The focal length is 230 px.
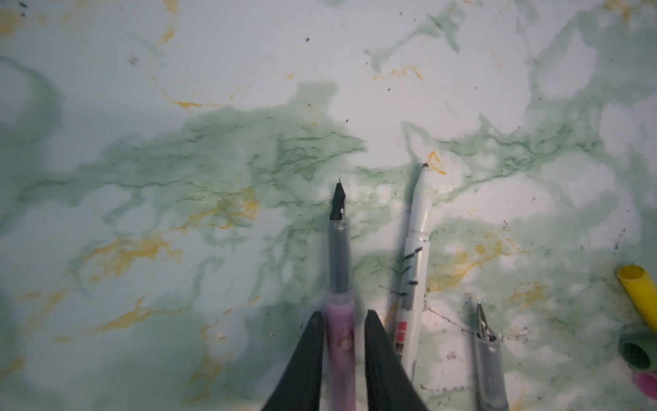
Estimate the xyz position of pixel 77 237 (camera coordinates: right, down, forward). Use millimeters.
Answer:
(-95, 16, 82)

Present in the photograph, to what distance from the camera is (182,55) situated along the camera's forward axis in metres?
0.087

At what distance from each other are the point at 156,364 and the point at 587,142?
0.724ft

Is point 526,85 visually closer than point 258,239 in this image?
No

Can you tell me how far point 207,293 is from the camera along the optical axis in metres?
0.090

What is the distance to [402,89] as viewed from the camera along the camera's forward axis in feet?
0.337

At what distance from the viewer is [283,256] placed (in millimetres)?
95

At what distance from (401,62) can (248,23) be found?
6.5 centimetres

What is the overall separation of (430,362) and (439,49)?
13.6 centimetres

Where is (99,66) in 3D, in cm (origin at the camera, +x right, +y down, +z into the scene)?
(-8.7, -4.1, 8.2)

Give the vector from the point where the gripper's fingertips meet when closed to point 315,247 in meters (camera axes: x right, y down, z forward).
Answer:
(-0.011, -0.028, 0.003)

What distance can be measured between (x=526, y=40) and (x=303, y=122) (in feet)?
0.381

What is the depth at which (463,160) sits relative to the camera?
0.109 metres

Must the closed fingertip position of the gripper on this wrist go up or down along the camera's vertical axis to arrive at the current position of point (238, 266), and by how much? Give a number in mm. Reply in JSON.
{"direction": "up", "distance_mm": 22}

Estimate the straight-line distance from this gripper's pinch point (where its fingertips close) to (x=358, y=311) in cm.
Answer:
1.1

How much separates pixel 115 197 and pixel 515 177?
0.563ft

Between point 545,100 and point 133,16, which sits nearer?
point 133,16

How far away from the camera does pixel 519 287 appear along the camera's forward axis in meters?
0.116

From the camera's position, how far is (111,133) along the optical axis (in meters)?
0.083

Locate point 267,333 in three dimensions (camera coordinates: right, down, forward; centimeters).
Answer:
(-3.1, 5.5, 9.5)

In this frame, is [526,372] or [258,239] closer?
[258,239]

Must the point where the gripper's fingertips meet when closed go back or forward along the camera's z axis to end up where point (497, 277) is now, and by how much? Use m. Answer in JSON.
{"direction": "forward", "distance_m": 0.020}

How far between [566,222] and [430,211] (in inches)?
3.26

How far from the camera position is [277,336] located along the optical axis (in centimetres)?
9.5

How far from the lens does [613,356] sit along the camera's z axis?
0.422 ft
